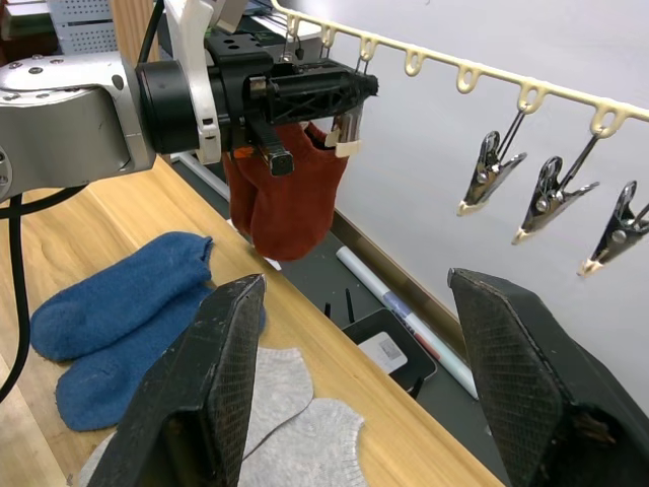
Q: How much distance separates the camera from the surface at (59,178)?
A: About 0.202 m.
Q: Camera-to-surface at (174,98) range?
A: About 0.212 m.
Q: For the surface at (546,362) and the surface at (318,395), which is farther from the camera?
A: The surface at (318,395).
Q: Relative to the camera, is the surface at (427,319) nearer than the surface at (73,233)? Answer yes or no.
A: No.
